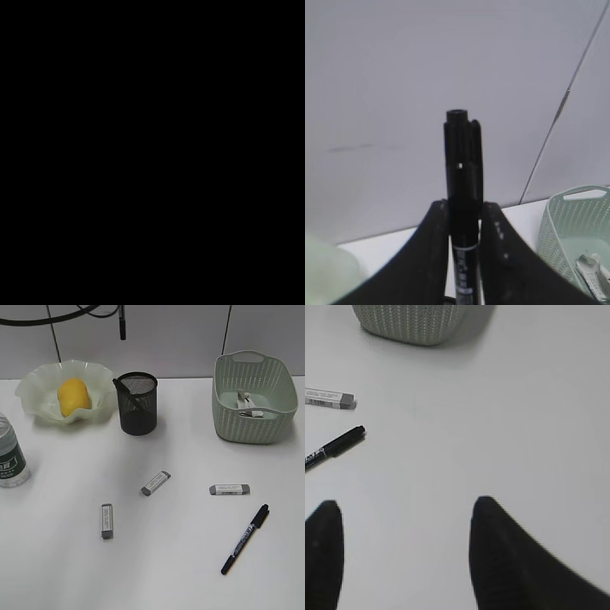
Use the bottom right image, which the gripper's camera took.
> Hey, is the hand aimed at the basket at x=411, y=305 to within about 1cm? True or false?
False
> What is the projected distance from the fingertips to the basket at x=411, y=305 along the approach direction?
~38.0cm
